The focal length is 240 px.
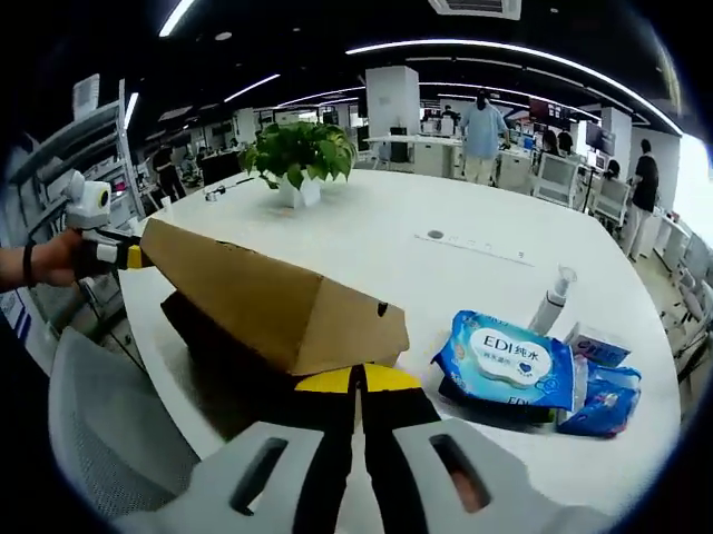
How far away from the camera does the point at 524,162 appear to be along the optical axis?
206.2 centimetres

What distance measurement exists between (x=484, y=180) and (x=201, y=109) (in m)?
6.823

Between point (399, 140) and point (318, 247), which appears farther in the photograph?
point (399, 140)

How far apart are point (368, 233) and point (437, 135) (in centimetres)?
496.3

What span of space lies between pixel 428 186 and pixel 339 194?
34.8cm

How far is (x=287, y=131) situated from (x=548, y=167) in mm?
2371

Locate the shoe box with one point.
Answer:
(212, 346)

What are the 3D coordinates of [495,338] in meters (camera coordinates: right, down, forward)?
(0.163, 0.089, 0.234)

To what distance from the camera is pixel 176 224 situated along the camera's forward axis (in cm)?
80.9

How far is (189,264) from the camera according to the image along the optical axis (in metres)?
0.115

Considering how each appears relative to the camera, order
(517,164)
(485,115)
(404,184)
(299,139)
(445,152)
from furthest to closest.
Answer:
(445,152), (517,164), (485,115), (404,184), (299,139)

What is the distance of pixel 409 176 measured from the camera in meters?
1.004

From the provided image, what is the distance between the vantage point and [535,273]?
38.2 centimetres

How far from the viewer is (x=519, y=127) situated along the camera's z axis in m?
4.054

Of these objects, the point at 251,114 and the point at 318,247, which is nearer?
the point at 318,247

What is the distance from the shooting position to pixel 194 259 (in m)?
0.115

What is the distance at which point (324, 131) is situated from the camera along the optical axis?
2.066 ft

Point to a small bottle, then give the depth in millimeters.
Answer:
(555, 298), 207 millimeters

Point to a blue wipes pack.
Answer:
(507, 362)

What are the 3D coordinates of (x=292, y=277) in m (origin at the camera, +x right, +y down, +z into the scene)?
(-0.025, 0.005, 0.087)
